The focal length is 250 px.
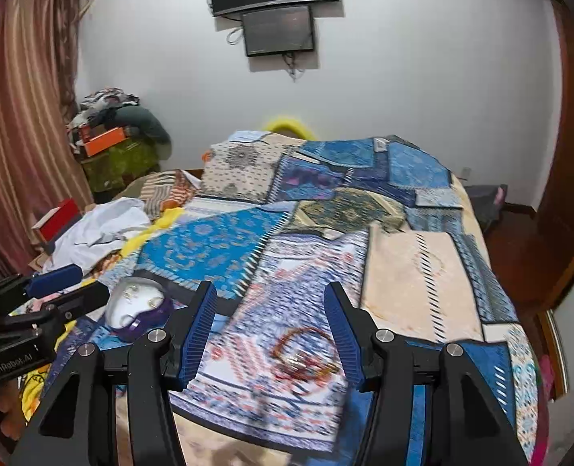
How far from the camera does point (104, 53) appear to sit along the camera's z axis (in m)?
1.17

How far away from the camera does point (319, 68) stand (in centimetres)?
118.1

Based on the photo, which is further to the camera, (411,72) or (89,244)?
(411,72)

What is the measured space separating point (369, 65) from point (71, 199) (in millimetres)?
1763

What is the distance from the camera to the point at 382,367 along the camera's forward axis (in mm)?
67

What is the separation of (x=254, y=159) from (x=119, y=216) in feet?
2.05

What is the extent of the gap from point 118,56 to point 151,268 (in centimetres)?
194.0

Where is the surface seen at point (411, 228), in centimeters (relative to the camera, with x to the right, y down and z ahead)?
(25.1, -0.8, 45.8)

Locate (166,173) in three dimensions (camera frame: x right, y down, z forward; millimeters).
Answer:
(-575, -284, 1066)

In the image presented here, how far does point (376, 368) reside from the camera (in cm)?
6.7

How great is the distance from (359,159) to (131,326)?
0.76 meters

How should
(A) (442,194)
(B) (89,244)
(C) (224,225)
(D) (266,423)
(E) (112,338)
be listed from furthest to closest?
(B) (89,244) → (A) (442,194) → (C) (224,225) → (E) (112,338) → (D) (266,423)

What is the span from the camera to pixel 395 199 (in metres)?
0.56

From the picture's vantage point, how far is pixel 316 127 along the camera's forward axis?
4.632 feet

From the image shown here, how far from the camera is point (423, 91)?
1.12 m

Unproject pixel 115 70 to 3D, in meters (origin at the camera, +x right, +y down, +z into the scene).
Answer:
(-1.312, -1.274, 1.272)

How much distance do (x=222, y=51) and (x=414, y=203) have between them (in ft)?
4.57

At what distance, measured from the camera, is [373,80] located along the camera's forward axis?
1160mm

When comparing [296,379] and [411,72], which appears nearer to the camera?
[296,379]

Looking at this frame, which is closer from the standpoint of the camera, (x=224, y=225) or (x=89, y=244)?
(x=224, y=225)

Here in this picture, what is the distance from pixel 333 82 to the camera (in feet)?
4.00

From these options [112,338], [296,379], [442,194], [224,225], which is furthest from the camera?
[442,194]

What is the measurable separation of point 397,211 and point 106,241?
86.2cm
